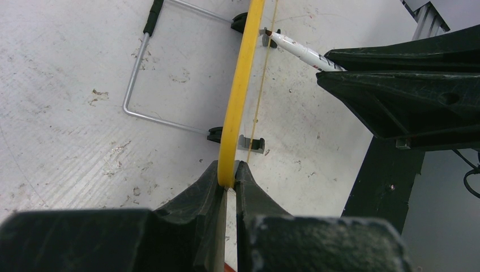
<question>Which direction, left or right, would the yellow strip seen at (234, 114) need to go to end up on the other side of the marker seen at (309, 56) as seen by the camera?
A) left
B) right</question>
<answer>B</answer>
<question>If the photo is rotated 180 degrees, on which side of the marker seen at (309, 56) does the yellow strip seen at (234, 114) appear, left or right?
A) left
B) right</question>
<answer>B</answer>
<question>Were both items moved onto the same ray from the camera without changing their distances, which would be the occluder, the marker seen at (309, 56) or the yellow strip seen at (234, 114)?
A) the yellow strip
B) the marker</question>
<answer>A</answer>
